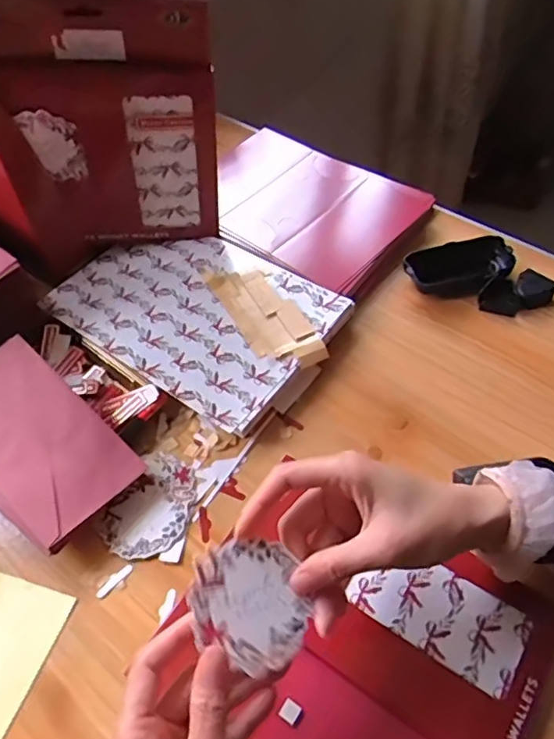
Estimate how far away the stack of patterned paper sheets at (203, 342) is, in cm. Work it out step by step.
Opposite edges: (44, 299), (351, 311)
Physical size ≈ 31.0 cm
Size in the image = sqrt((351 - 44)^2 + (311 - 299)^2) = 307 px
Focal length ≈ 580 px
Distance from the camera = focal length * physical size / size in the image = 580 * 31.0 / 307 = 58.6 cm
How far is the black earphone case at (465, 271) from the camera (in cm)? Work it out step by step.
Opposite edges: (405, 273), (513, 253)
Physical size ≈ 11.6 cm
Size in the image = sqrt((513 - 405)^2 + (273 - 253)^2) = 110 px
Distance from the camera = focal length * physical size / size in the image = 580 * 11.6 / 110 = 61.2 cm
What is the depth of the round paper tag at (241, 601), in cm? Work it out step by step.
Opposite edges: (255, 539), (255, 679)
Physical size ≈ 7.9 cm
Size in the image = 679 - 539 = 140 px
Distance from the camera = focal length * physical size / size in the image = 580 * 7.9 / 140 = 32.7 cm
